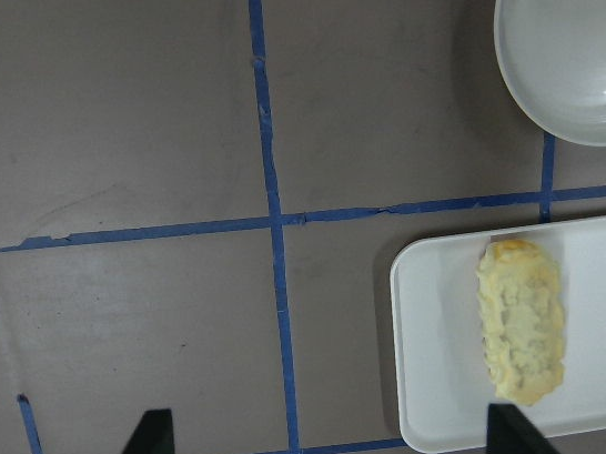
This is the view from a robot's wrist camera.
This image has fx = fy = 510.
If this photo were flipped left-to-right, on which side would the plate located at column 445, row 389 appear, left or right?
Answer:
Left
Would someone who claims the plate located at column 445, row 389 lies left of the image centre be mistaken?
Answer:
Yes
